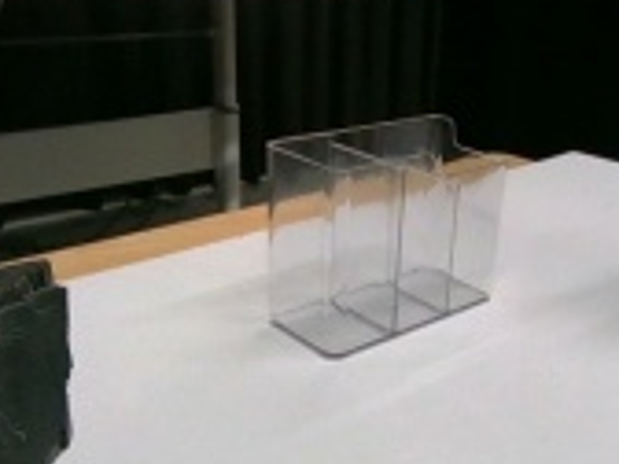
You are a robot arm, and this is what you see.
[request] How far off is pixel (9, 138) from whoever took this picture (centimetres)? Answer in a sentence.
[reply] From where the picture was taken, pixel (9, 138) is about 177.3 cm away.
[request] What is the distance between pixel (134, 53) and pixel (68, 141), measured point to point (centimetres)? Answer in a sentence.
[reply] The distance from pixel (134, 53) to pixel (68, 141) is 52.5 cm.
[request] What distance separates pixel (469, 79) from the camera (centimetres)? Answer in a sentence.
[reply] Pixel (469, 79) is at a depth of 166.2 cm.
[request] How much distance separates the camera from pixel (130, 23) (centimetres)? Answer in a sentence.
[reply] Measured from the camera, pixel (130, 23) is 223.7 cm away.
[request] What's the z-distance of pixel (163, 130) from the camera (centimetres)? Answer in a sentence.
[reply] The range from the camera to pixel (163, 130) is 195.8 cm.
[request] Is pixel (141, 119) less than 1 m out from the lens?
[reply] No.
